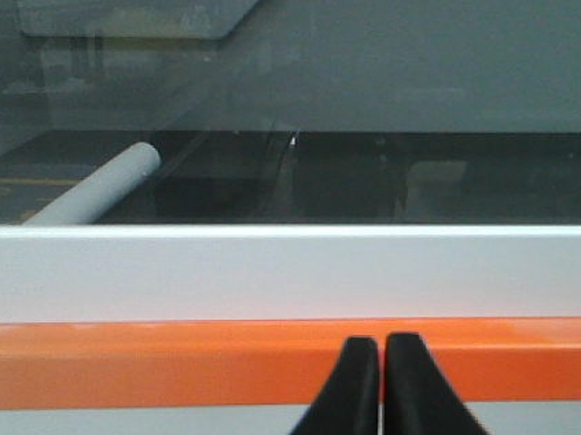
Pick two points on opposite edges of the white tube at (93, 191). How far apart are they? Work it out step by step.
True span ≈ 3.4 cm
Edges: (84, 178), (106, 209)
Apparent span = √((106 − 84)² + (209 − 178)²) = 38 px
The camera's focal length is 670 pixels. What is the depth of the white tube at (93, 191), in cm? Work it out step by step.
Depth = focal length × true span ÷ apparent span = 670 × 3.4 ÷ 38 = 59.9 cm
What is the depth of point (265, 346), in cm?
24.0
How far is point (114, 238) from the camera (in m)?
0.243
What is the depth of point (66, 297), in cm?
25.0
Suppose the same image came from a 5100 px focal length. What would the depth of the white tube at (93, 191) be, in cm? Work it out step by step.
Depth = focal length × true span ÷ apparent span = 5100 × 3.4 ÷ 38 = 456.3 cm
